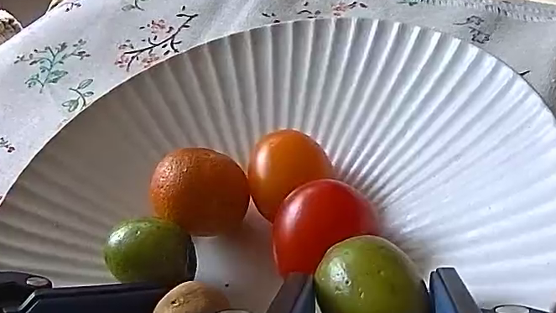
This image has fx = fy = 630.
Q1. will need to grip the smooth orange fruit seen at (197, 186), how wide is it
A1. 0.037 m.

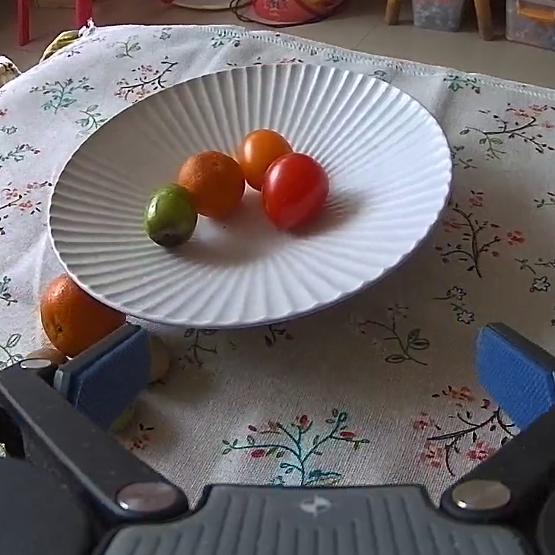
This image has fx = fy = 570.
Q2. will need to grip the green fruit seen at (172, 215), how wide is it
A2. 0.026 m.

